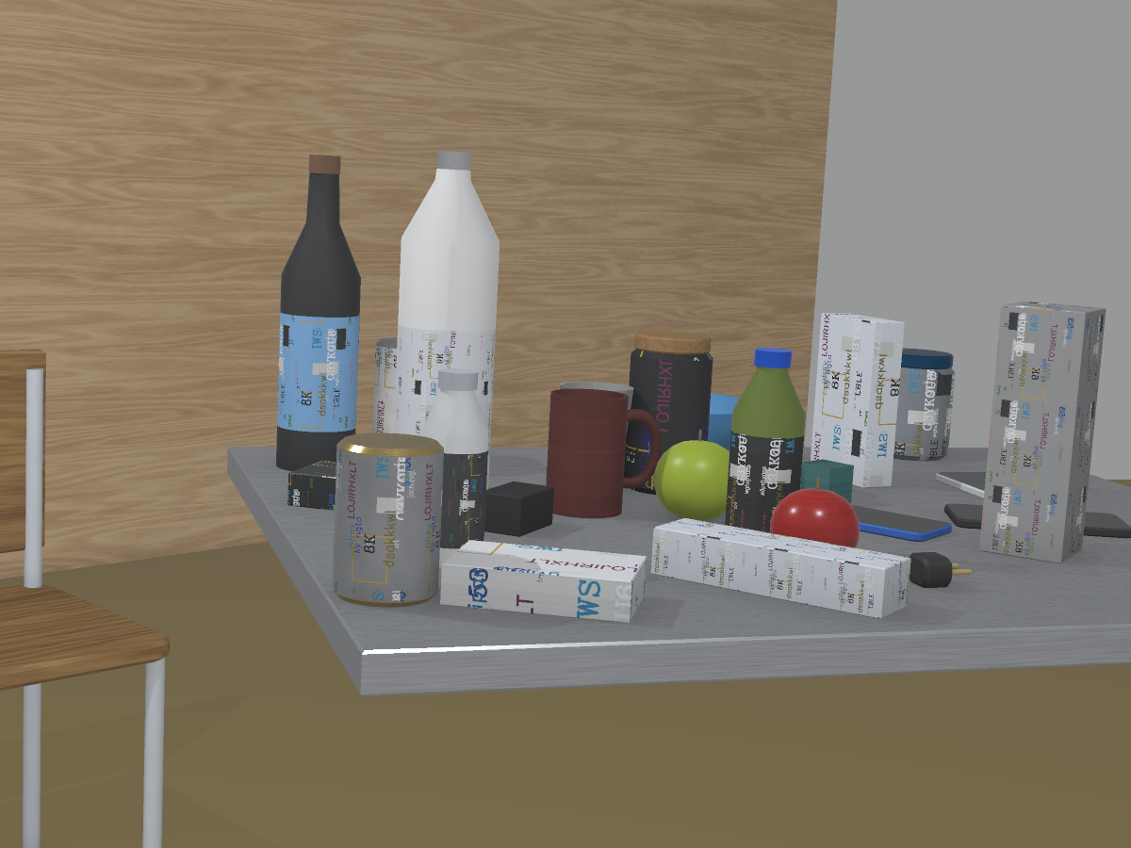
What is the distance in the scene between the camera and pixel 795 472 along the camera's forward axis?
1.389m

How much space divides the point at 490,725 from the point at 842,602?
8.294 ft

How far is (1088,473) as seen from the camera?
147.6 centimetres

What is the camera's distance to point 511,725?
3699 mm

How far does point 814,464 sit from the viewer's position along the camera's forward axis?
5.382ft

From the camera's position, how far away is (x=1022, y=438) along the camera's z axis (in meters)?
1.438

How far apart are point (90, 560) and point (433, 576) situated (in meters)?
3.878

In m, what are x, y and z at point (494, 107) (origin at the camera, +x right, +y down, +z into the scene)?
(-0.233, -1.036, 5.669)

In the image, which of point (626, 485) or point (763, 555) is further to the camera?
point (626, 485)

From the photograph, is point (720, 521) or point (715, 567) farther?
point (720, 521)

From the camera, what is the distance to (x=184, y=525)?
506.3 centimetres

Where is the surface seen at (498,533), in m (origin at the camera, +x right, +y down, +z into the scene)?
(-0.056, 0.091, 1.434)

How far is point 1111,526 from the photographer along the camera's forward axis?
5.125 feet

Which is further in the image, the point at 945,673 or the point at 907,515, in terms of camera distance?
the point at 945,673

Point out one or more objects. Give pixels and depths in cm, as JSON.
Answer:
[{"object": "bottle", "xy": [318, 331], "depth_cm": 163.6}]

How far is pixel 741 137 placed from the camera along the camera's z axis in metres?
6.554

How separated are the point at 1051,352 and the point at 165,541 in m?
3.951

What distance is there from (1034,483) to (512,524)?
0.434 m
